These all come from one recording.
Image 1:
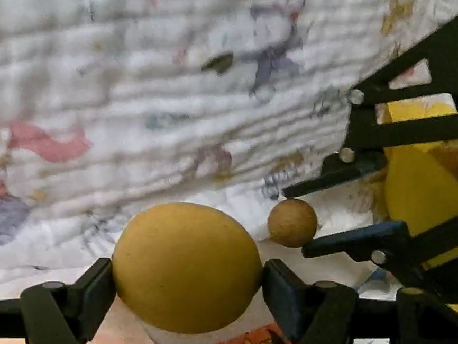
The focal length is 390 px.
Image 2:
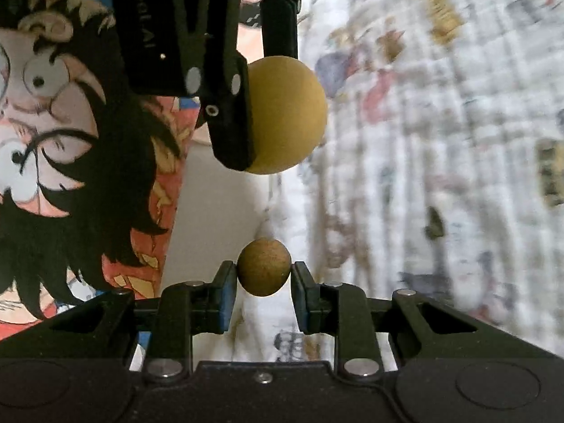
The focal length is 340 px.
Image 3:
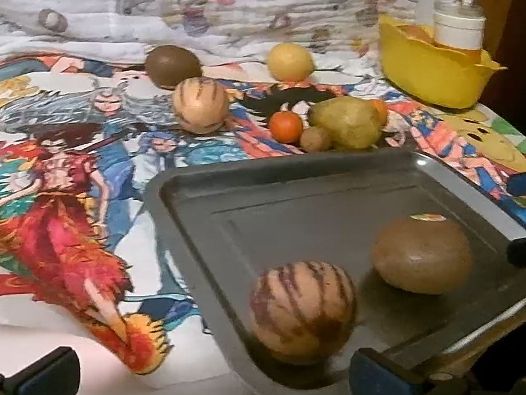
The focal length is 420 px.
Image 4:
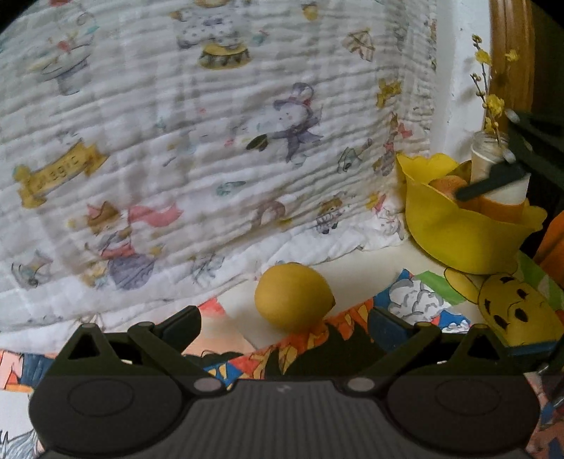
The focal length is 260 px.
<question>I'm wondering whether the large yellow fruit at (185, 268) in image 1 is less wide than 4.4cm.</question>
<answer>No.</answer>
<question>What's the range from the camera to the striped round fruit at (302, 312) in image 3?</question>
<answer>17.7cm.</answer>
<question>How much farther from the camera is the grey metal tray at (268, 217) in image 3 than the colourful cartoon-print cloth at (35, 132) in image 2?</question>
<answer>15.0cm.</answer>
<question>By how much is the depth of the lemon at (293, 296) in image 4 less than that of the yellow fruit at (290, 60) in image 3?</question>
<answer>31.0cm.</answer>
